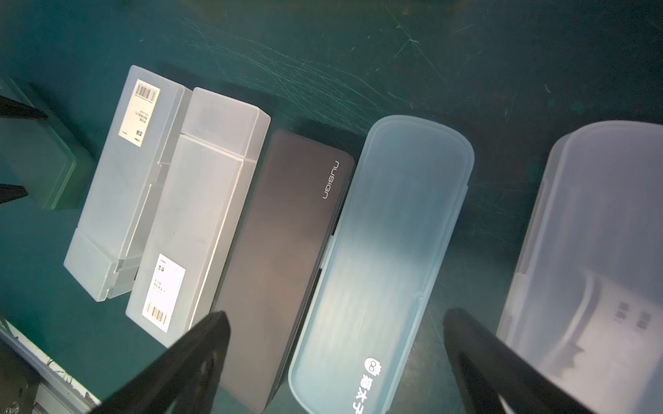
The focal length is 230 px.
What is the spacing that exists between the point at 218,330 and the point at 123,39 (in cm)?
35.3

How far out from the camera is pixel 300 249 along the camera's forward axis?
6.87 inches

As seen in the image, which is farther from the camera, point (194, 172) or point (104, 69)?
point (104, 69)

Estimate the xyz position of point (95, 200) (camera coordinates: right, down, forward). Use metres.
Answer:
(-0.243, 0.004, 0.239)

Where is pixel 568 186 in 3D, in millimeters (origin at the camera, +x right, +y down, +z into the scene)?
(146, -6, 142)

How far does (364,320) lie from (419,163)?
11.1 centimetres

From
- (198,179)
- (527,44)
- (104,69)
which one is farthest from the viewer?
(104,69)

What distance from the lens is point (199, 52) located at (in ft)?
0.791

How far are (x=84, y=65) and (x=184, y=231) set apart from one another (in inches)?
10.50

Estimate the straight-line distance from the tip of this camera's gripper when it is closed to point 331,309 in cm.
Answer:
8.2

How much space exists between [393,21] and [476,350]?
8.32 inches

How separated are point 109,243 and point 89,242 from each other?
2.6 cm

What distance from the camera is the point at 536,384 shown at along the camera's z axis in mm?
64

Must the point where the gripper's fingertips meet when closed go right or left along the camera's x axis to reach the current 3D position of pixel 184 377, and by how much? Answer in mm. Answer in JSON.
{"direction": "left", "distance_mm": 40}

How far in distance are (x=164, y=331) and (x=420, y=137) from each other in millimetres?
263

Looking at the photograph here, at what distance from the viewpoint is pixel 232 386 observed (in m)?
0.184

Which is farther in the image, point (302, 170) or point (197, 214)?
point (197, 214)

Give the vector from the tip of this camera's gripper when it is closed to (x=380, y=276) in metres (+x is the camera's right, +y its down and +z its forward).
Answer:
(0.034, 0.002, 0.070)

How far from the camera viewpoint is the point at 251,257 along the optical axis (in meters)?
0.186

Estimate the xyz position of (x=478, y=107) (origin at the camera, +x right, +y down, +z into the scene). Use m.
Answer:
(0.107, -0.060, 0.168)

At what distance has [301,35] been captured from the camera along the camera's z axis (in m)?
0.209

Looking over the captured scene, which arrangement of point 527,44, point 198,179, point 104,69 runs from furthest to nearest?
point 104,69 → point 198,179 → point 527,44

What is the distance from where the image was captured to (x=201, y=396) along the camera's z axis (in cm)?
7.5

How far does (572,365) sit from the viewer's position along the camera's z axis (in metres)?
0.135

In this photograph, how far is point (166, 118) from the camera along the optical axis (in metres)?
0.219

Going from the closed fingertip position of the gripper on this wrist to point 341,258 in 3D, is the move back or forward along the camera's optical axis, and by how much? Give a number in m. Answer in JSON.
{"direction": "forward", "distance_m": 0.077}

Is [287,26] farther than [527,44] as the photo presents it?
Yes
